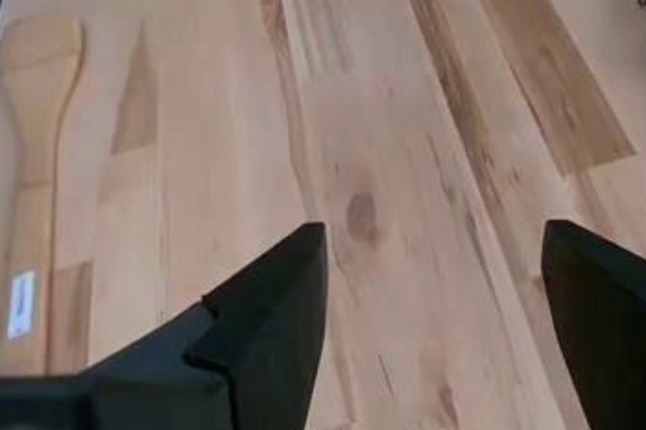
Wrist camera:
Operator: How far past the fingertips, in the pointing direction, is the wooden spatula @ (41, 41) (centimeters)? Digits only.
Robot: 34.2
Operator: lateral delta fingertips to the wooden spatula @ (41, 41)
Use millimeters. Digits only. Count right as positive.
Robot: -268
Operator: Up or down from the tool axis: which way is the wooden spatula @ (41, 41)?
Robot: down
